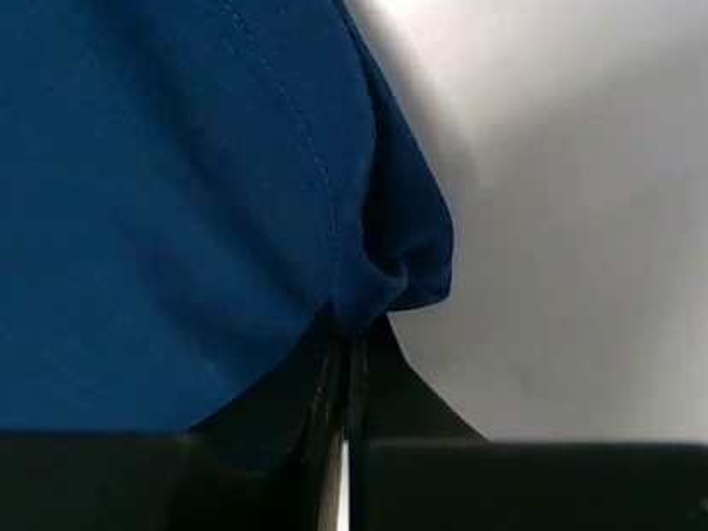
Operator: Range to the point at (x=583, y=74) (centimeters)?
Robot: Maybe 12.0 cm.
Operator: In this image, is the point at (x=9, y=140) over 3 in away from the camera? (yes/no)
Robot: Yes
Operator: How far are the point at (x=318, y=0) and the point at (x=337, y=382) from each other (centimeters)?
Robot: About 6.7 cm apart.
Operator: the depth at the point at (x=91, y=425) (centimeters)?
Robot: Estimated at 17.9 cm.
